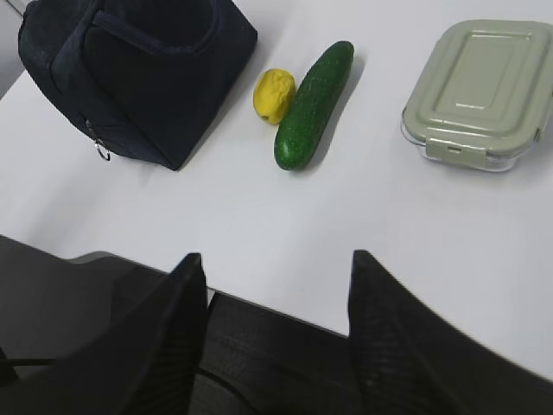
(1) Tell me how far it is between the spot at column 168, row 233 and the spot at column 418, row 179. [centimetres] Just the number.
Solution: 26.9
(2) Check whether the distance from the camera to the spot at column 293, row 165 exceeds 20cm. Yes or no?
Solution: yes
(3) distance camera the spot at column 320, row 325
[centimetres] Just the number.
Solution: 35.3
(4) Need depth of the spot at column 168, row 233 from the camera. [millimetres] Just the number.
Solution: 469
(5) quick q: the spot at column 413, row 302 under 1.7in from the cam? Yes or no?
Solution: no
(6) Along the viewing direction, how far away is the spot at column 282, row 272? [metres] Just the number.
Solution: 0.392
